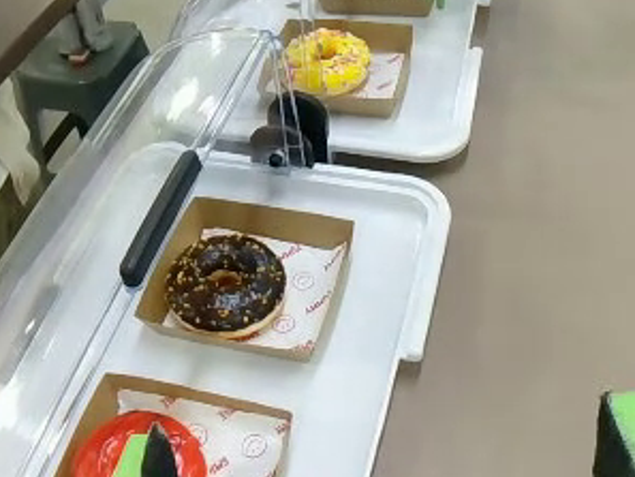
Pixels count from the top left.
* **the spot at (99, 283) vs the spot at (287, 437) farther:** spot at (287, 437)
* **depth reading for the spot at (458, 227) (centimetres):** 65.6
* **the spot at (330, 199) distance to camera (centimetres):** 66.7
* **sensor-to-spot at (601, 82) distance (centimetres):** 77.8
* **camera-to-spot at (494, 84) distance (centimetres):** 78.1
* **lens-to-spot at (422, 26) distance (centimetres):** 84.6
